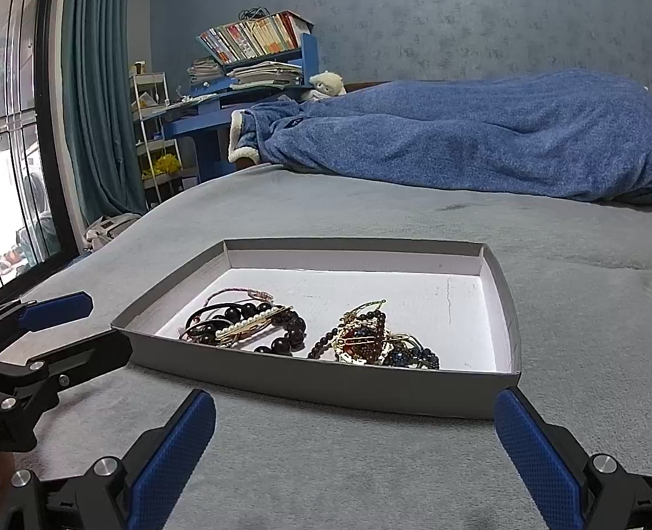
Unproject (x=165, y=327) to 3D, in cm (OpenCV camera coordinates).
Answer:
(-15.0, 5.5, 29.8)

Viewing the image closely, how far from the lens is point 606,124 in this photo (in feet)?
2.02

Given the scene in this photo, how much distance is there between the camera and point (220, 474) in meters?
0.15

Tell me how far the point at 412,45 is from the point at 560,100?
3.182 ft

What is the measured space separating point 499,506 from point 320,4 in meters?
2.08

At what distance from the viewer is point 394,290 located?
31.8 centimetres

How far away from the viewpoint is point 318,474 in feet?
0.50

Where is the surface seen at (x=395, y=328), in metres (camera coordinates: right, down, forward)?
(0.053, 0.049, 0.263)

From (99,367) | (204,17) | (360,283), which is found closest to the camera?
(99,367)

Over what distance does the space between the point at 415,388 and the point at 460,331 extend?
95mm

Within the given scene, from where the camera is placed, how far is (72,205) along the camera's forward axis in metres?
1.67

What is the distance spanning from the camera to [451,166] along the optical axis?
0.85 m

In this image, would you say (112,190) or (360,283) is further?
(112,190)

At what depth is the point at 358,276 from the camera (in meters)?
0.35

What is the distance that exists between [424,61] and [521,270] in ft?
5.08

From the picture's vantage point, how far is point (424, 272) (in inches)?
13.41

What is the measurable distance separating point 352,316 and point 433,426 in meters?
0.12

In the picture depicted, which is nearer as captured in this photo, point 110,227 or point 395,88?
point 395,88

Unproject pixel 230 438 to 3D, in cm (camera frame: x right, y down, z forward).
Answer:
(-5.7, 9.8, 17.8)

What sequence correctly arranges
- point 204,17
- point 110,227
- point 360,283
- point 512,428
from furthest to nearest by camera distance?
point 204,17
point 110,227
point 360,283
point 512,428

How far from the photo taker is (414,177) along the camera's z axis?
89.7 cm

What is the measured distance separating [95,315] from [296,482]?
0.32 meters
